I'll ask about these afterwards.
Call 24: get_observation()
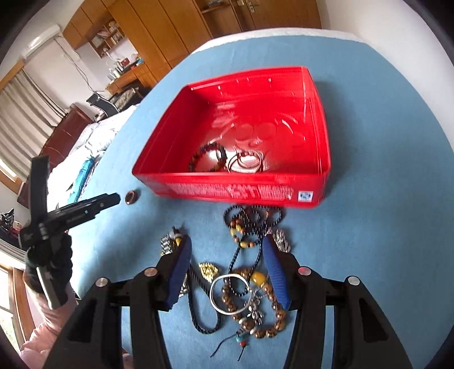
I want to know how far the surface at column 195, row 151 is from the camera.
10.9 inches
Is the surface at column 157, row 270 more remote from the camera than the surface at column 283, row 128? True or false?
False
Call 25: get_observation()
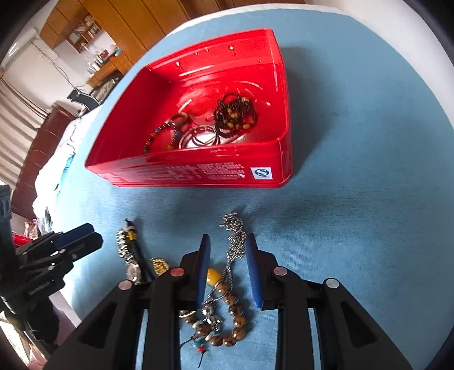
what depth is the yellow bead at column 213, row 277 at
5.1 inches
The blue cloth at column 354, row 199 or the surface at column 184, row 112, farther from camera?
The surface at column 184, row 112
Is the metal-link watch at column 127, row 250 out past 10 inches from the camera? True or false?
False
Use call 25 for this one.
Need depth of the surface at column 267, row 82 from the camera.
7.8 inches
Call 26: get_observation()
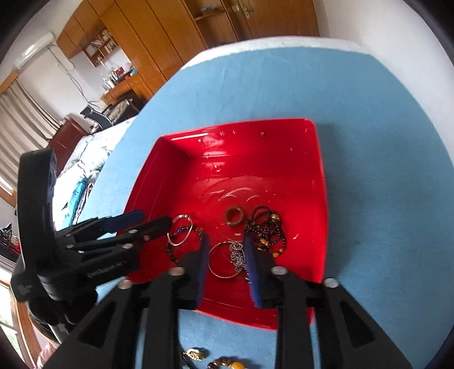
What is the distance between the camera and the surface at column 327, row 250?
6.5 inches
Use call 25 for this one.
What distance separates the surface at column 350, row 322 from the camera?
1.6 inches
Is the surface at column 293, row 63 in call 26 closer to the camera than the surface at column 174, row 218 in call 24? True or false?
False
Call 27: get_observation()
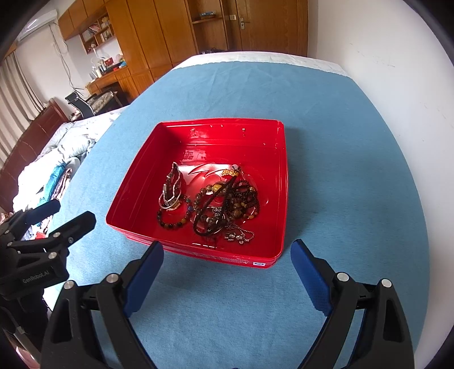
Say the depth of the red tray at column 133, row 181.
10.4 inches
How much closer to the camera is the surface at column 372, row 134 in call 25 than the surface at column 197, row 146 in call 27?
8.5 inches
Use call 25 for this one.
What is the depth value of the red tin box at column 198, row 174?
5.7 inches
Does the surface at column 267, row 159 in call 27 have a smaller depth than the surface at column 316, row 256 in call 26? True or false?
False
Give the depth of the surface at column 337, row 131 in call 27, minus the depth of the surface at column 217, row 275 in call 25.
8.1 inches
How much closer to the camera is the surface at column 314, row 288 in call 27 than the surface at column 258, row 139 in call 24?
6.8 inches
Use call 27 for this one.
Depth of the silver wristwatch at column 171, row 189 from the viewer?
11.1 inches
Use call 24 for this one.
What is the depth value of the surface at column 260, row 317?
5.4 inches
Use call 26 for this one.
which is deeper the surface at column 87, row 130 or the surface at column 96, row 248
The surface at column 87, row 130
